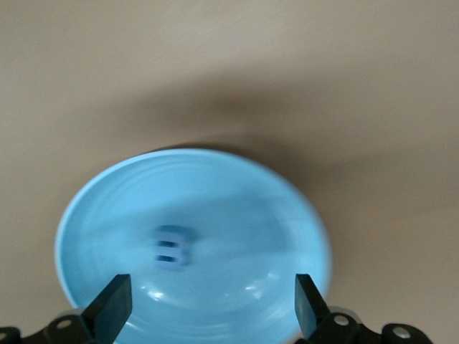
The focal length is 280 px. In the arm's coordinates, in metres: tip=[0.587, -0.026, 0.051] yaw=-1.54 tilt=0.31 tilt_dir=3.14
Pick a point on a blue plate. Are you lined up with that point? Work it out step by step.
Blue plate: at (212, 234)
Where the gripper would land: (218, 230)
Gap right in the image ≈ -0.005 m
Gap up in the image ≈ -0.004 m
Image right, in the arm's axes = (cos(yaw), sin(yaw)) = (cos(-1.54), sin(-1.54)) = (0.031, -1.000)
Image up, in the arm's axes = (-sin(yaw), cos(yaw)) = (1.000, 0.031)
Move = gap right × image right + gap up × image up = -0.005 × (0.031, -1.000) + (-0.004) × (1.000, 0.031) = (-0.004, 0.005) m
New position = tip + move = (0.587, -0.026) + (-0.004, 0.005) = (0.583, -0.021) m
Distance to move = √((-0.004)² + 0.005²) = 0.006 m
Lined up (within 0.02 m)? 0.006 < 0.02, so yes
